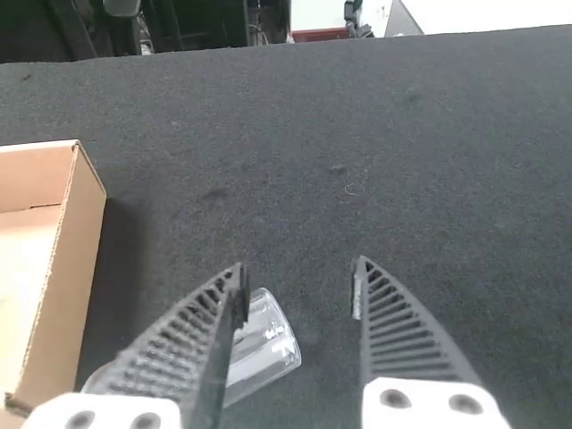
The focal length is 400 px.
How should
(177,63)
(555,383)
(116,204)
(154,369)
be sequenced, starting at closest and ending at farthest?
1. (154,369)
2. (555,383)
3. (116,204)
4. (177,63)

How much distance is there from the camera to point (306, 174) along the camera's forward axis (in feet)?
1.027

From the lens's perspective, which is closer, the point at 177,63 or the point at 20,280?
the point at 20,280

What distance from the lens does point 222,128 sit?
0.348 m

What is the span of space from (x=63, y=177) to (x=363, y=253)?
8.47 inches

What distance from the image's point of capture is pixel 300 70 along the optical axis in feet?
1.294

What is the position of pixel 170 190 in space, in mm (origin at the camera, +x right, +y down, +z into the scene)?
(-84, -15, 309)

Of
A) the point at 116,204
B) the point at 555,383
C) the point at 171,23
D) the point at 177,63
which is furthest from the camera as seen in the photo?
the point at 171,23

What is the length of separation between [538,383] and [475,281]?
0.064 meters

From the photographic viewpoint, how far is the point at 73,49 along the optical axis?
2.479 feet

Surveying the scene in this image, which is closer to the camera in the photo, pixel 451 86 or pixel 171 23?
pixel 451 86

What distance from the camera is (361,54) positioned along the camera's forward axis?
40.6cm

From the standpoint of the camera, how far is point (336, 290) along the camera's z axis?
0.841ft

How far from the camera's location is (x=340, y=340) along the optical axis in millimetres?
238

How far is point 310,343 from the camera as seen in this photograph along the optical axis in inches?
9.29

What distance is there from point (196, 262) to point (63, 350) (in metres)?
0.090

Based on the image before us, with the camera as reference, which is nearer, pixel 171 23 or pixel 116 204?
pixel 116 204

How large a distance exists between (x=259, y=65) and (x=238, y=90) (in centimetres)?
4.4

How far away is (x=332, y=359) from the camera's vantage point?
231mm

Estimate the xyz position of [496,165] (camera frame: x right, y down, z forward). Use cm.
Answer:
(16.6, -3.4, 31.3)

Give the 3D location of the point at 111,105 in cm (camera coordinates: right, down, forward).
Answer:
(-15.5, -9.6, 37.2)

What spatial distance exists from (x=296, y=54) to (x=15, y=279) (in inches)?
12.32

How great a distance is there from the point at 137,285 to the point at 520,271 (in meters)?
0.246
